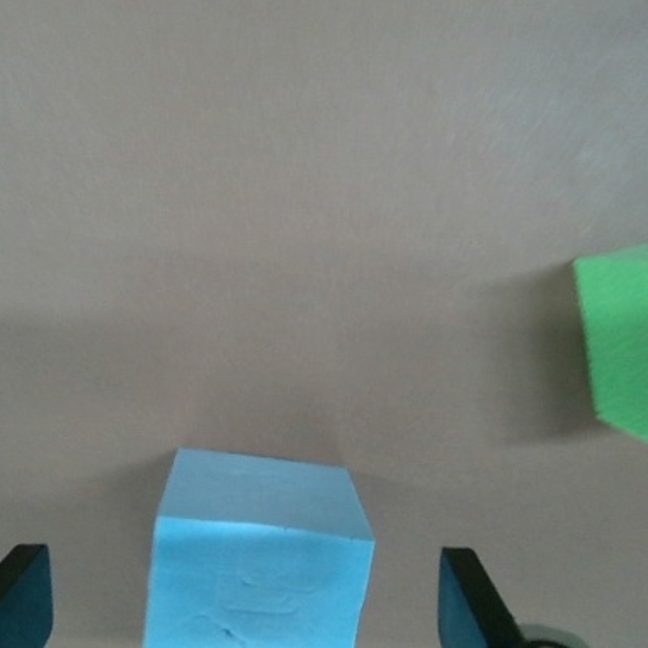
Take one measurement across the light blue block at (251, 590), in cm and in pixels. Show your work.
True size ~ 5.6 cm
Edges: (151, 579), (362, 603)
Size in pixels = sqrt((362 - 151)**2 + (603 - 579)**2) = 212 px
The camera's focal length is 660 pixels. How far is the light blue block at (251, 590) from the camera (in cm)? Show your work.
Distance = focal length * true size / size in pixels = 660 * 5.6 / 212 = 17.4 cm
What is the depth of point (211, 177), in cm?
21.8
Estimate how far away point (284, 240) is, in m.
0.222
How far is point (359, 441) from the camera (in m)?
0.233
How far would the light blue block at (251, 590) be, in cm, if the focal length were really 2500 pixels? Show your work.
Distance = focal length * true size / size in pixels = 2500 * 5.6 / 212 = 66.0 cm
